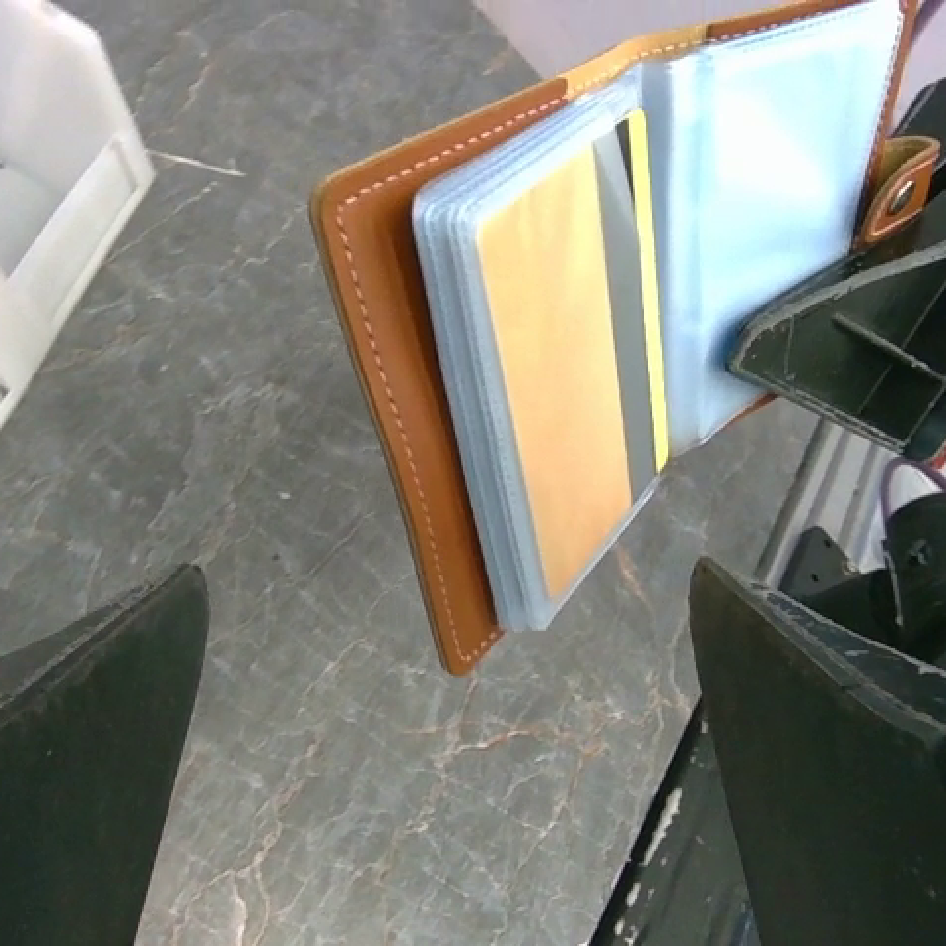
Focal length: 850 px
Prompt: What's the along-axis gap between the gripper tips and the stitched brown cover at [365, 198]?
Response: 3.2 cm ahead.

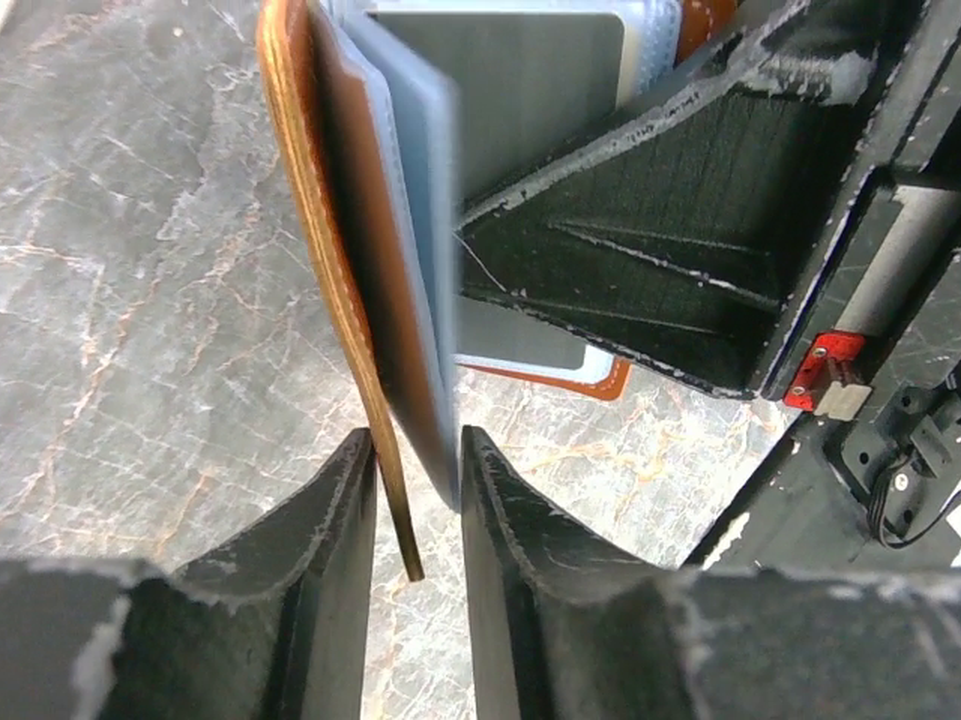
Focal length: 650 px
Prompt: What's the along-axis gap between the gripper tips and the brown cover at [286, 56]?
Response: 2.7 cm ahead.

